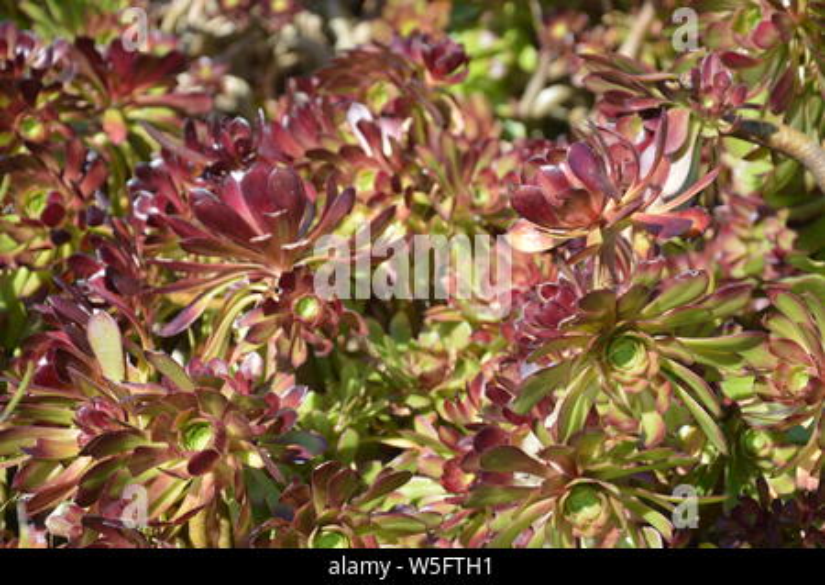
What's the distance to the thick fleshy leaf at column 107, row 345 from the camera position?
(a) 2235 mm (b) 3330 mm (c) 1500 mm (d) 1007 mm

d

What does the thick fleshy leaf at column 107, row 345 measure across?
(a) 38 mm (b) 22 mm

b

what length is the thick fleshy leaf at column 107, row 345
(a) 87 mm (b) 51 mm (c) 30 mm

b

